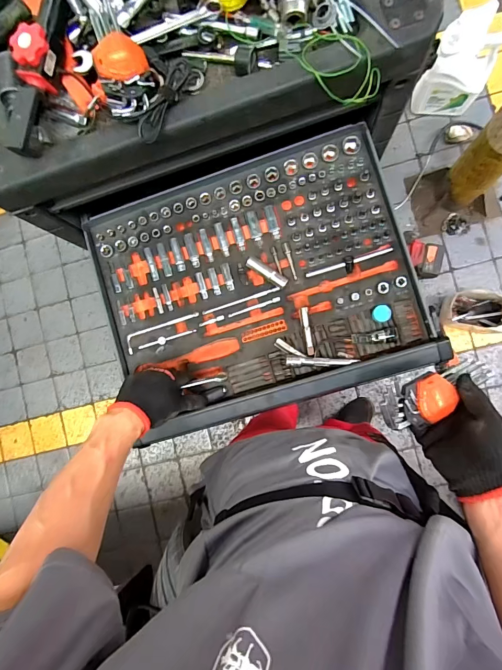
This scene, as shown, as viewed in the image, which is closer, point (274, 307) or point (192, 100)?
point (192, 100)

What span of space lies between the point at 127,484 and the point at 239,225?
4.212ft

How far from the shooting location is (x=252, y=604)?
24.7 centimetres

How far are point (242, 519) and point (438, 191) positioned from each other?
143.9 centimetres

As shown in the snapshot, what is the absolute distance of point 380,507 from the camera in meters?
0.380

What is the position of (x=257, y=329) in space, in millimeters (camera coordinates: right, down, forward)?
(12, -10, 629)

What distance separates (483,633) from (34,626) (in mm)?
349

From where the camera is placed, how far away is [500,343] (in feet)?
4.310

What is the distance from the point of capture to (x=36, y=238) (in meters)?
1.568

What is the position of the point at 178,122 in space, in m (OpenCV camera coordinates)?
(-0.098, -0.287, 0.475)

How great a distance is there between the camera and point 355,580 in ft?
0.872

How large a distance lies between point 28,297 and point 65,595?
5.216 ft

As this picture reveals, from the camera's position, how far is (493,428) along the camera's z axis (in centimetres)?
41.4

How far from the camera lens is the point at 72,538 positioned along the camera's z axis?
37.4cm

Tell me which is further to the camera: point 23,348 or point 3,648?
point 23,348

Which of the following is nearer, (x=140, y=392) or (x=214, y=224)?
(x=140, y=392)

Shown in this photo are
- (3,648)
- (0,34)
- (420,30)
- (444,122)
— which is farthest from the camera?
(444,122)

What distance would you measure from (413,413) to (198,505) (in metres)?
0.319

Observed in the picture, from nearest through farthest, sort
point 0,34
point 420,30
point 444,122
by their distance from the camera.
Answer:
point 420,30
point 0,34
point 444,122

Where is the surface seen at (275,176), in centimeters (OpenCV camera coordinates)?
(4.4, -28.9, 64.3)

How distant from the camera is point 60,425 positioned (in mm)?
1546

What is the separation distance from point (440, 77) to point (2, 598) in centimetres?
170.8

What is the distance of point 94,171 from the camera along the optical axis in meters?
0.517
